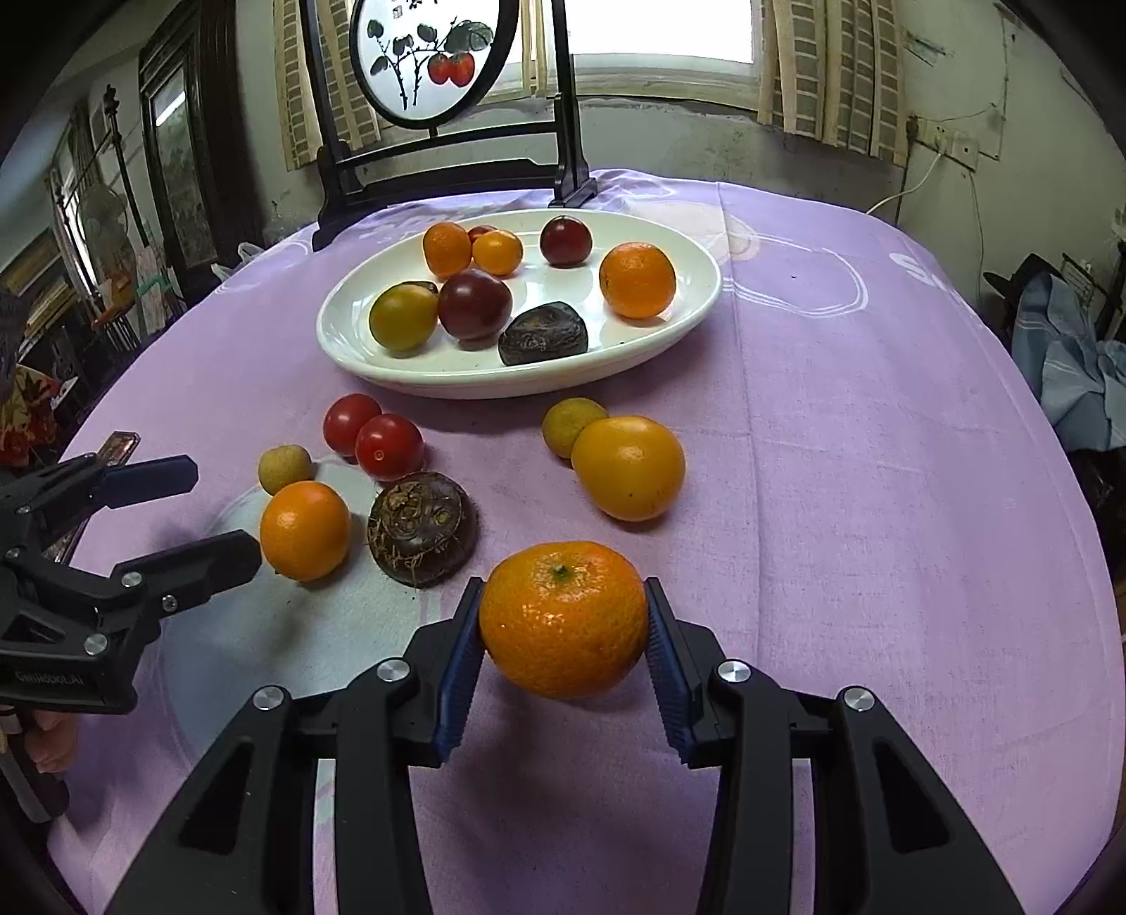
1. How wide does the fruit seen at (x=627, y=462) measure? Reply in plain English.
To grasp the fruit seen at (x=627, y=462), the gripper must open about 1.4 inches.
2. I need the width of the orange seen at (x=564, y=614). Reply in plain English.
The orange seen at (x=564, y=614) is approximately 1.6 inches in width.
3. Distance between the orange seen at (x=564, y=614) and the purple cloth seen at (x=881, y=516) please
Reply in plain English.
The segment joining the orange seen at (x=564, y=614) and the purple cloth seen at (x=881, y=516) has a length of 5.7 inches.
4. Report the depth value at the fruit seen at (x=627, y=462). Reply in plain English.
The depth of the fruit seen at (x=627, y=462) is 5.6 inches.
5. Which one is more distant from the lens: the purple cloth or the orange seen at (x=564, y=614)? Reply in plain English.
Of the purple cloth and the orange seen at (x=564, y=614), the more distant from the viewpoint is the purple cloth.
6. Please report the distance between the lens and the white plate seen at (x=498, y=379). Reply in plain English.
The depth of the white plate seen at (x=498, y=379) is 6.5 inches.
